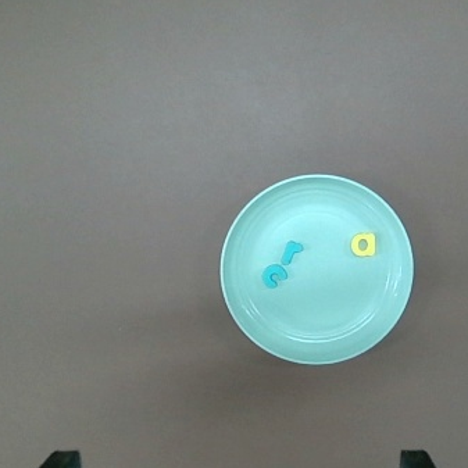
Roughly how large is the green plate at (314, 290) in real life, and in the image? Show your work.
True size ≈ 19.6 cm
Edges: (221, 269), (413, 269)
Apparent size = 413 - 221 = 192 px
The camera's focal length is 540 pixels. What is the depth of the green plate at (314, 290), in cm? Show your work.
Distance = focal length * true size / apparent size = 540 * 19.6 / 192 = 55.1 cm
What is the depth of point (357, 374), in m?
0.592
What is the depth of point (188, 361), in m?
0.589
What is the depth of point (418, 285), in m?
0.579
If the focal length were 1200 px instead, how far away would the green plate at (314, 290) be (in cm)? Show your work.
Distance = focal length * true size / apparent size = 1200 * 19.6 / 192 = 122.5 cm
